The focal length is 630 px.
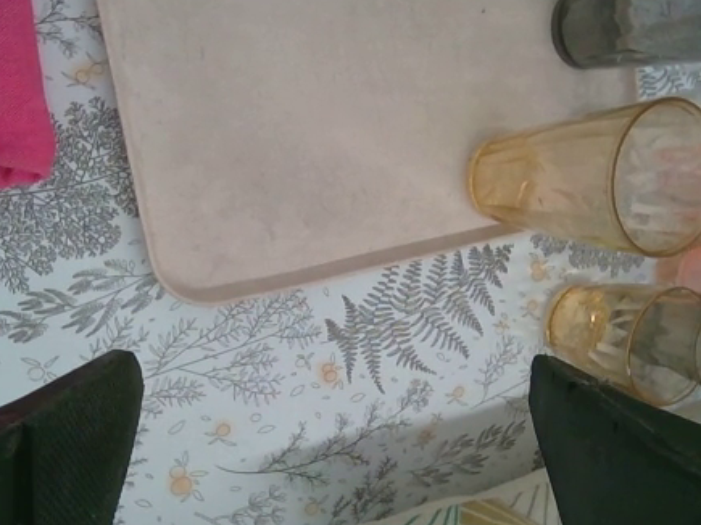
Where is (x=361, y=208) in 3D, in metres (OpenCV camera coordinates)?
(0.007, -0.035, 0.415)

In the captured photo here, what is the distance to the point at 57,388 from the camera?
113 millimetres

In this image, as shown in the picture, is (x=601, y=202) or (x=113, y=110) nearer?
(x=601, y=202)

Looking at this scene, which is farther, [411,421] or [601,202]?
[411,421]

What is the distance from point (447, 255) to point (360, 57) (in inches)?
5.81

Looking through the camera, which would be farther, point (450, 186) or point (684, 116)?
point (450, 186)

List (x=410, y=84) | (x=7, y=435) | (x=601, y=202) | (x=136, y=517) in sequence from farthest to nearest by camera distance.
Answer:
1. (x=410, y=84)
2. (x=136, y=517)
3. (x=601, y=202)
4. (x=7, y=435)

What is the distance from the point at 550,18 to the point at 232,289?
0.298m

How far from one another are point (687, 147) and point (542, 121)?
0.132 metres

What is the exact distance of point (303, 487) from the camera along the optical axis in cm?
42.4

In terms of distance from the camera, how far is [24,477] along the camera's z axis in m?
0.091

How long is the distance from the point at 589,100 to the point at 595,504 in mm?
431

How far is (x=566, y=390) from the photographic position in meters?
0.126

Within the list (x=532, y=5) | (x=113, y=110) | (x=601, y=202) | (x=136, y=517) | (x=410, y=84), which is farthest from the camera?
(x=532, y=5)

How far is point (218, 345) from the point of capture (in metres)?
0.387

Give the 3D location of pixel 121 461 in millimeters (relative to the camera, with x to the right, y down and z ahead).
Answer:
(-50, 43, 134)

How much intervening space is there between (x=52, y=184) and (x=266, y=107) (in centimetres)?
13.0

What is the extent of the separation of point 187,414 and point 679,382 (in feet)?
1.137

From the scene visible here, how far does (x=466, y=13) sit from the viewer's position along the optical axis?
0.432 m

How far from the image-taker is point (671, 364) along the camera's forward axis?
1.561 ft

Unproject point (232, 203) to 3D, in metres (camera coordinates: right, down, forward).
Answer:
(-0.071, -0.035, 0.378)

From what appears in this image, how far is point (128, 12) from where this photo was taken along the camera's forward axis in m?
0.342

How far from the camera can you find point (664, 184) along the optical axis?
36.3 cm
